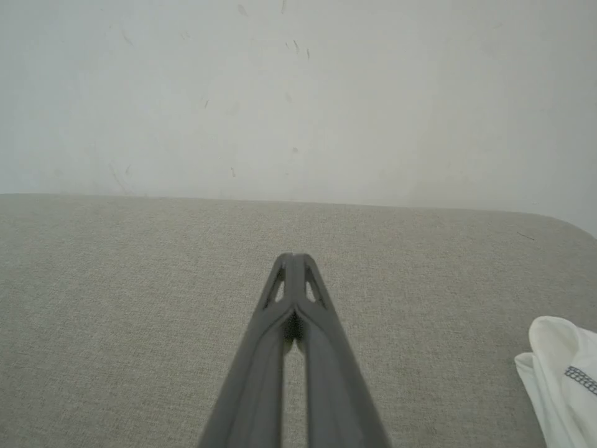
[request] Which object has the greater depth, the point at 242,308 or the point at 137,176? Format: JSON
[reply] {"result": "point at 137,176"}
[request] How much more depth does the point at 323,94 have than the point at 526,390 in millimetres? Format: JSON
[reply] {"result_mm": 304}
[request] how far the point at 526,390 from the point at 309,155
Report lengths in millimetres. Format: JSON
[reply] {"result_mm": 455}
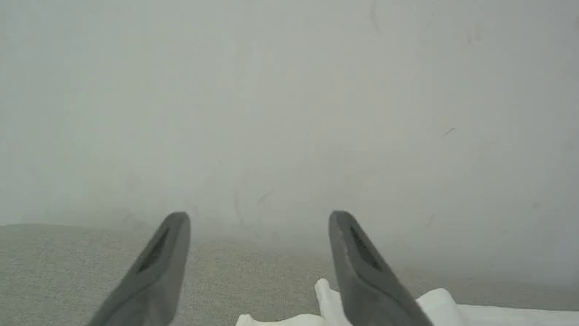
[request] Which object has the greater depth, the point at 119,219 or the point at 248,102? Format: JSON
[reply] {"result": "point at 119,219"}
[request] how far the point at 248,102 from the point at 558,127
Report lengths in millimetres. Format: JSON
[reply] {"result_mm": 359}
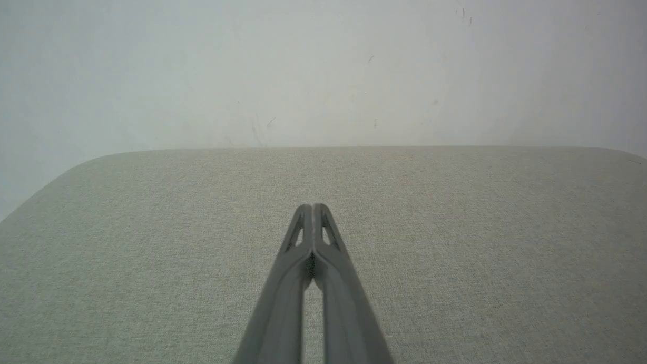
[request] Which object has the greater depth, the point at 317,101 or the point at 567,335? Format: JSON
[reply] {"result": "point at 317,101"}
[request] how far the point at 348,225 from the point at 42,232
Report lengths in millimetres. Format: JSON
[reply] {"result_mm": 330}
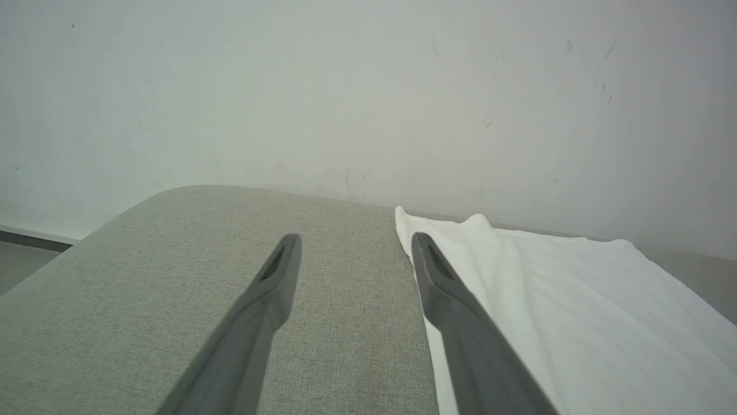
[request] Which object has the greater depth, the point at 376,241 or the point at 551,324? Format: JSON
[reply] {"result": "point at 376,241"}
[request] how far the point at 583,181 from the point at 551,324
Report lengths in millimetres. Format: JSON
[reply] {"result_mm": 405}
